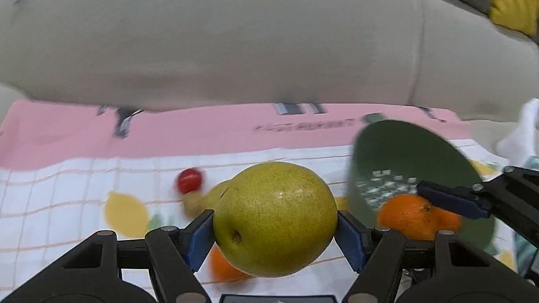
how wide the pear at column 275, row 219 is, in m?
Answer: 0.054 m
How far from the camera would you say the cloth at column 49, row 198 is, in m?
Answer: 0.259 m, roughly.
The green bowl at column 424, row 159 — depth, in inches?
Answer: It's about 14.3 in away.
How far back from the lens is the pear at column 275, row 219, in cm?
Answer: Around 11.1 cm.
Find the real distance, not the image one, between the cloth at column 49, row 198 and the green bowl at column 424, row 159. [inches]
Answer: It's about 18.9 in.
